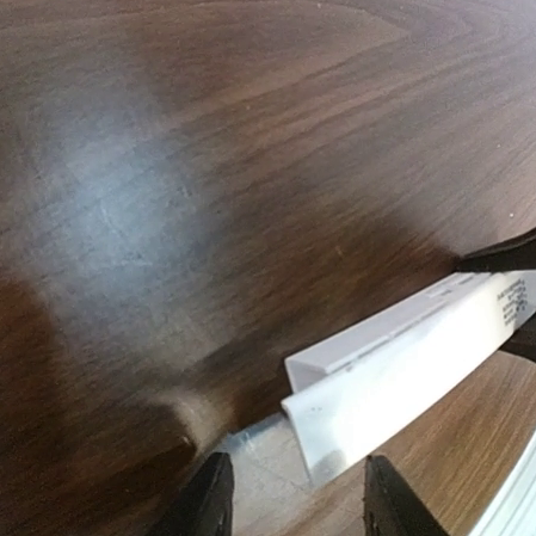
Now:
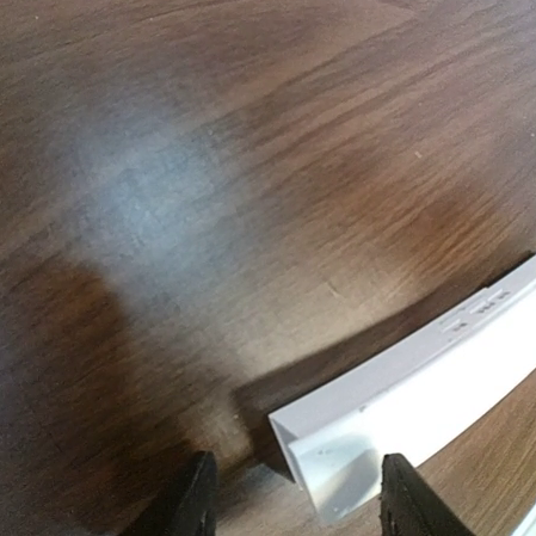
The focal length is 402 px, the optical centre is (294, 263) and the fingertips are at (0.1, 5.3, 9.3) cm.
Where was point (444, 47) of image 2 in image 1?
[431, 63]
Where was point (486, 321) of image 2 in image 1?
[469, 291]
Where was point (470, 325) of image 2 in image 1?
[456, 292]
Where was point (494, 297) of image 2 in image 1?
[466, 278]
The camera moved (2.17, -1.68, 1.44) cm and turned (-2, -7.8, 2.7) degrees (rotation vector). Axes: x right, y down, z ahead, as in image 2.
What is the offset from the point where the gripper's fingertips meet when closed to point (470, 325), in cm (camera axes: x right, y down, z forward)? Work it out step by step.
Same point in image 1: (456, 292)
Lens distortion: large, but it mostly cancels out here
With the camera's turn undone = (456, 292) rotated by (2, 7.8, -2.7) degrees = (524, 270)
Shift in y = 270 − 325 = -55 px
Pixels from centre = 270 − 263 = 7 px
Depth = (focal length × move down − pixels from centre × move ahead) / shift = (402 × (-1.68) − 7 × 1.44) / (-55) = (-675.36 − 10.08) / (-55) = -685.44 / (-55) = 12.5 cm
Right of the camera ≈ 5.9 cm
Down from the camera ≈ 2.1 cm
Offset = (right, down, depth) − fingertips = (5.9, 2.1, 12.5) − (0.1, 5.3, 9.3) = (5.8, -3.2, 3.2) cm
Between the fingers? no
